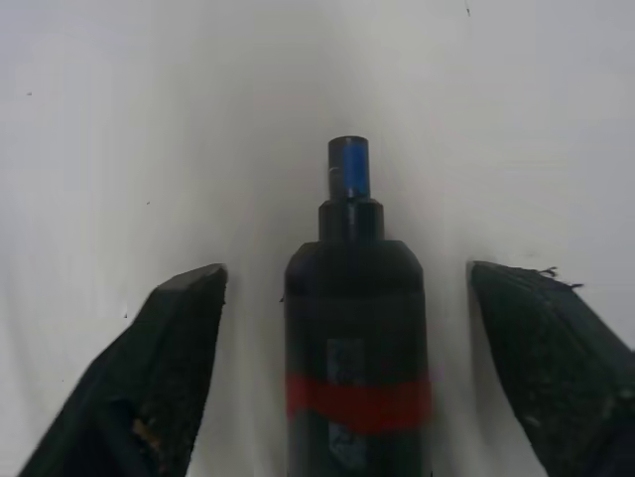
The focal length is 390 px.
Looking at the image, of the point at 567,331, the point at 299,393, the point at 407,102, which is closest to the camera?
the point at 567,331

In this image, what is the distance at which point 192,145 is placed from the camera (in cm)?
11.8

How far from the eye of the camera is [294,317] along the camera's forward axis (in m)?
0.09

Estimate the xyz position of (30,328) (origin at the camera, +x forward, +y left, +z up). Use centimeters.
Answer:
(12.5, 9.2, -2.8)

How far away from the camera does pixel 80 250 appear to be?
4.82 inches

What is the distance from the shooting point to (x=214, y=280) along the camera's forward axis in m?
0.09

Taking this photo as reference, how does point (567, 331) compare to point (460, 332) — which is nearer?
point (567, 331)

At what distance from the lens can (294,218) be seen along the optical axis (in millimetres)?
109

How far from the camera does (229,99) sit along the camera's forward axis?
0.384 ft

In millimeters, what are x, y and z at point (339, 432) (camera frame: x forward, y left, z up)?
(80, -4, -38)

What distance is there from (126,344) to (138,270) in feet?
0.19

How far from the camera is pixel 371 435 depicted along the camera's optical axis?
78 millimetres

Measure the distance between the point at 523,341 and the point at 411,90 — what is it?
0.07 m

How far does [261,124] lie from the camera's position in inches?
4.51

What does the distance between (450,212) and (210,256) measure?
0.07 meters

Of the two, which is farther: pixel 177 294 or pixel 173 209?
pixel 173 209

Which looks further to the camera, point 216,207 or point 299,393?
point 216,207

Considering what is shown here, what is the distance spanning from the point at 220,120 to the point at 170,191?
2.6 cm

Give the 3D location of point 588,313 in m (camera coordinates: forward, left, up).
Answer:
(0.067, -0.045, -0.012)

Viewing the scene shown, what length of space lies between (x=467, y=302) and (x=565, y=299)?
32 mm

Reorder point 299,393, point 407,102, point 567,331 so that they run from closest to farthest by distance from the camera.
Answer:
1. point 567,331
2. point 299,393
3. point 407,102

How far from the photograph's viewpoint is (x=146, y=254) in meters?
0.12

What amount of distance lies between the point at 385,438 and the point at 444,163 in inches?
2.65
